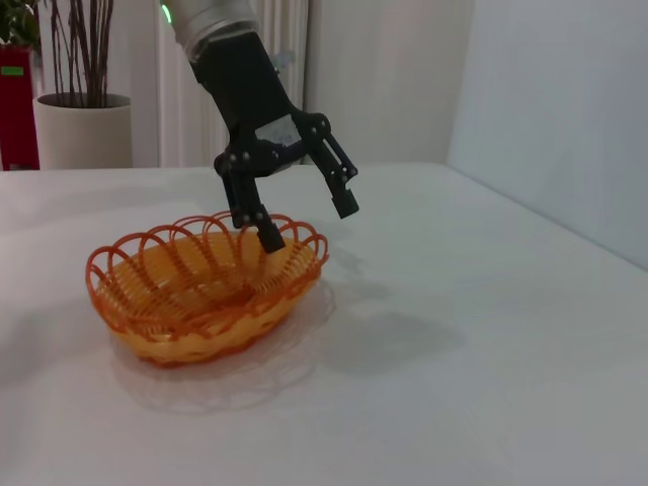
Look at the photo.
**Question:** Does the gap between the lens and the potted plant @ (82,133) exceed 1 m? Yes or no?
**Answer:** Yes

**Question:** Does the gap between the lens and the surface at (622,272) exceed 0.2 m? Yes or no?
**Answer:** Yes

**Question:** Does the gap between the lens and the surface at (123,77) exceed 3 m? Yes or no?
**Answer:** No

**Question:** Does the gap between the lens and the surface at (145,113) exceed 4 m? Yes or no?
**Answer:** No

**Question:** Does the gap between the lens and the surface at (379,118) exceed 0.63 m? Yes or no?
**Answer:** Yes

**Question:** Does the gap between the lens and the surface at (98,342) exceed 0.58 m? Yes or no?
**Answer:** No

